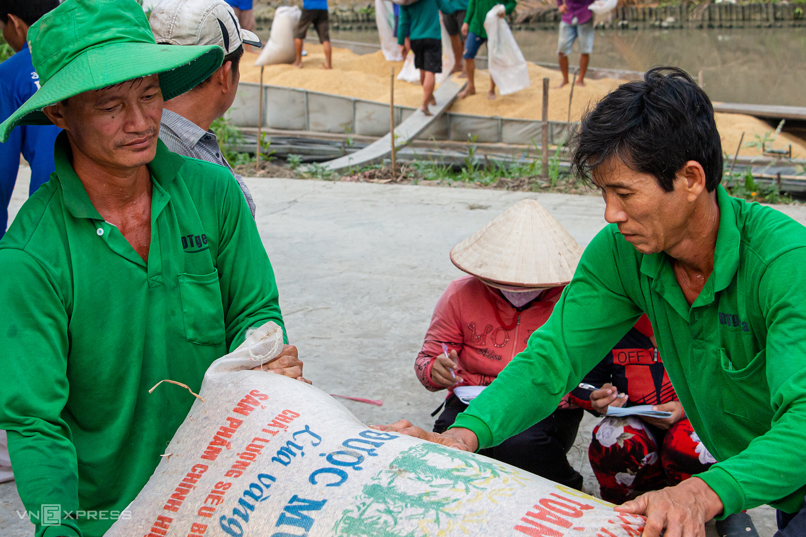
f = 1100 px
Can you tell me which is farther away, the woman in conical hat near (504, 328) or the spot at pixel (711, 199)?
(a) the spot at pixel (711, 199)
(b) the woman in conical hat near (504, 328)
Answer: b
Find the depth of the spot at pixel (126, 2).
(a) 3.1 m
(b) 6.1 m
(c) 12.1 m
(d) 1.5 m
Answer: a
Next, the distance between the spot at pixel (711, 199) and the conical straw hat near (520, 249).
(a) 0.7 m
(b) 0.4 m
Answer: a
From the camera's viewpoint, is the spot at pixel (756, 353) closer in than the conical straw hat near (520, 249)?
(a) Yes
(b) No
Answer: a
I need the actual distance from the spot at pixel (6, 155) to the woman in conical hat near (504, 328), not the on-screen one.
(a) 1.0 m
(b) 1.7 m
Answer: b
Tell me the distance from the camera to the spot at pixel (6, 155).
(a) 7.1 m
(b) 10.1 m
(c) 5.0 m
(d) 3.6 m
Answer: d
